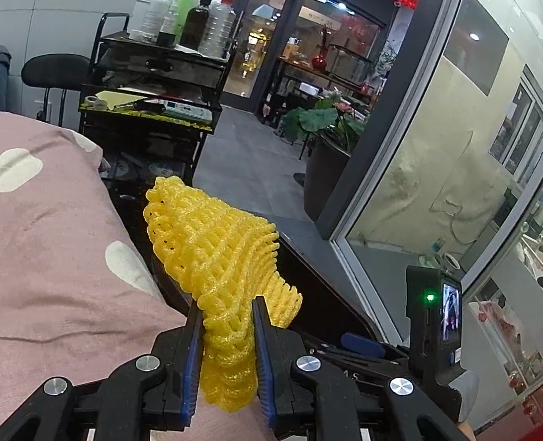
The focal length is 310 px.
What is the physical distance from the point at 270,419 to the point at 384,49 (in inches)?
197.45

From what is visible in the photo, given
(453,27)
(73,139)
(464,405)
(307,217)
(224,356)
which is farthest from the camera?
(307,217)

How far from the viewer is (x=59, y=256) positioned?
192mm

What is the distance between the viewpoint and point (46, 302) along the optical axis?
0.16 m

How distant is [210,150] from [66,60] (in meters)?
1.87

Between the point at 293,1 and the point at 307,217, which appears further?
the point at 293,1

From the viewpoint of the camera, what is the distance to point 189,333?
92 mm

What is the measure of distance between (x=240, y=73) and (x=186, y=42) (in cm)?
367.7

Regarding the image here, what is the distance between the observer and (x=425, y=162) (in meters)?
1.59

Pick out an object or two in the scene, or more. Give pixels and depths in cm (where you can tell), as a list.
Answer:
- black cart (149, 94)
- small screen (450, 313): 19.4 cm
- pink spotted quilt (29, 273): 17.3 cm
- yellow foam net (219, 254)

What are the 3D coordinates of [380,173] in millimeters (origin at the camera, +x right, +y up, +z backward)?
(580, 245, -1532)

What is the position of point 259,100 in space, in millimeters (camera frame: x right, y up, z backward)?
(-135, 1744, -4221)

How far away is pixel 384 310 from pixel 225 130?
8.427ft

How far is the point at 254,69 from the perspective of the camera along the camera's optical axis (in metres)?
3.99

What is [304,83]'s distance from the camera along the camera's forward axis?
3.52m

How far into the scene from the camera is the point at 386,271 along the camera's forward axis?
167.1 centimetres

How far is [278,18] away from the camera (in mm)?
3594

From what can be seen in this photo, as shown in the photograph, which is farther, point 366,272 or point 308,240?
point 308,240
